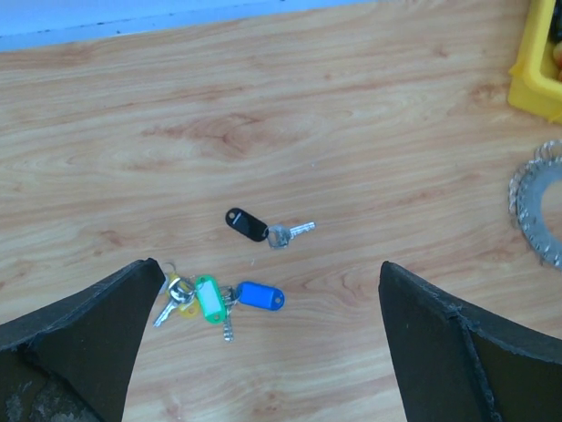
Operator: Looking across the image horizontally, which side of the black tag at x=240, y=221 are the gripper fingers on?
Robot: right
Operator: Is the claw currently positioned left of the thin silver key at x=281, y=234?
Robot: yes
Operator: From what you can see on screen, is the black tag at x=240, y=221 up or down from the blue tag at x=262, y=296?
Robot: up
